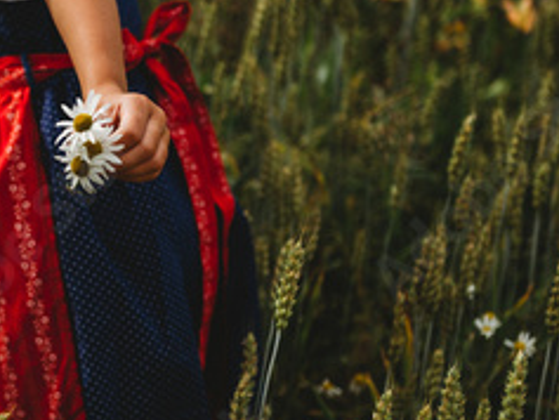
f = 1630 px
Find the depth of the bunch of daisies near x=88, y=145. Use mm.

1008 millimetres

